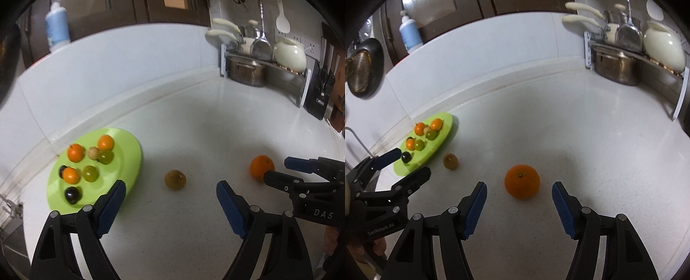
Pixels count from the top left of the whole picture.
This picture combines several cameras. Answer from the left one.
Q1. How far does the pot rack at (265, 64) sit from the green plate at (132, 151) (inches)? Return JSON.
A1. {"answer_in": 22.8}

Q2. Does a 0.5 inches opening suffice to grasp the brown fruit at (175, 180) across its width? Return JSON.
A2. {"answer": false}

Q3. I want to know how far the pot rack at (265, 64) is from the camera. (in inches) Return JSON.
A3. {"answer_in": 14.1}

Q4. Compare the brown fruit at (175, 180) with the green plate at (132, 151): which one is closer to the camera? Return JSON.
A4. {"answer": "brown fruit"}

